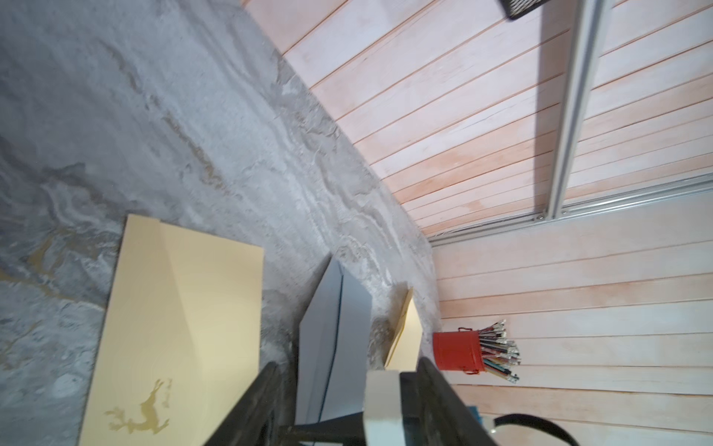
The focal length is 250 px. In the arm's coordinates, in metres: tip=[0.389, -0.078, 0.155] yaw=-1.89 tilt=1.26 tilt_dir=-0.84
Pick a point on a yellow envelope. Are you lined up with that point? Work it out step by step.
Yellow envelope: pixel (179, 347)
Spot straight below the gripper: (169, 372)
Error right in the picture ≈ 0.002 m
Error up in the picture ≈ 0.014 m
Picture right, in the arm's axes = (cos(yaw), sin(yaw)) = (cos(-1.89), sin(-1.89)) = (-0.314, -0.949)
Picture up, in the arm's axes = (-sin(yaw), cos(yaw)) = (0.949, -0.314)
Move = error right × picture right + error up × picture up = 0.002 × (-0.314, -0.949) + 0.014 × (0.949, -0.314) = (0.013, -0.006) m
New position = tip + move = (0.389, -0.078) + (0.013, -0.006) = (0.402, -0.084) m
Distance to move = √(0.013² + (-0.006)²) = 0.014 m
Lined up (within 0.02 m)? 0.014 < 0.02, so yes
